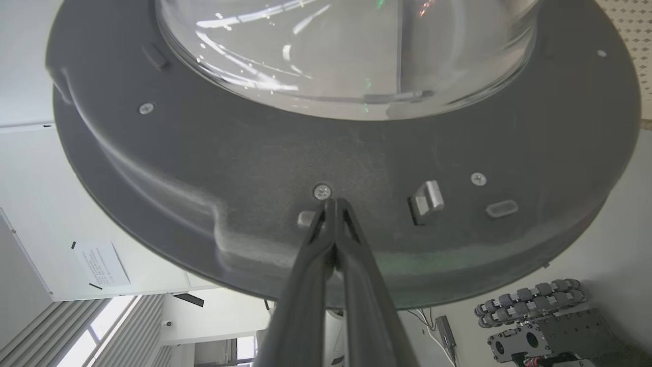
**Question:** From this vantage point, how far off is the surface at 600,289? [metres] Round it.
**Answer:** 0.38 m

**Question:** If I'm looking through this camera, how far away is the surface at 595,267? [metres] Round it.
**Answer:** 0.39 m

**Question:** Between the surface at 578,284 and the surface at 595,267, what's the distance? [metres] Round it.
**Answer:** 0.04 m

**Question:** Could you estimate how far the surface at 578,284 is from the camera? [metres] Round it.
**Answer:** 0.40 m

